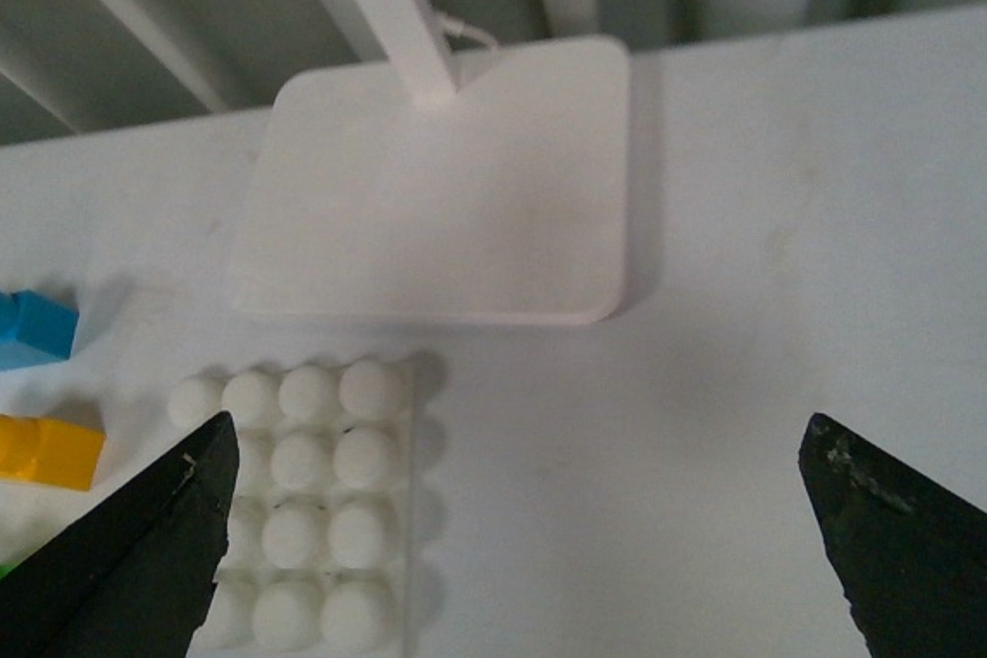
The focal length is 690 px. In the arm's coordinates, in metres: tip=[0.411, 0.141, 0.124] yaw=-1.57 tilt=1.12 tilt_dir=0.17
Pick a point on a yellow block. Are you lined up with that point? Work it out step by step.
Yellow block: pixel (40, 450)
Going straight down, the gripper lands at: (637, 608)
Gap right in the picture ≈ -0.292 m
Gap up in the picture ≈ 0.078 m
Picture right, in the arm's axes = (cos(yaw), sin(yaw)) = (cos(-1.57), sin(-1.57)) = (0.001, -1.000)
Picture up, in the arm's axes = (-sin(yaw), cos(yaw)) = (1.000, 0.001)
Move = gap right × picture right + gap up × picture up = -0.292 × (0.001, -1.000) + 0.078 × (1.000, 0.001) = (0.078, 0.292) m
Target = tip + move = (0.411, 0.141) + (0.078, 0.292) = (0.489, 0.433) m
Distance to move = √(0.078² + 0.292²) = 0.302 m
Lined up (within 0.02 m)? 0.302 ≥ 0.02, so no
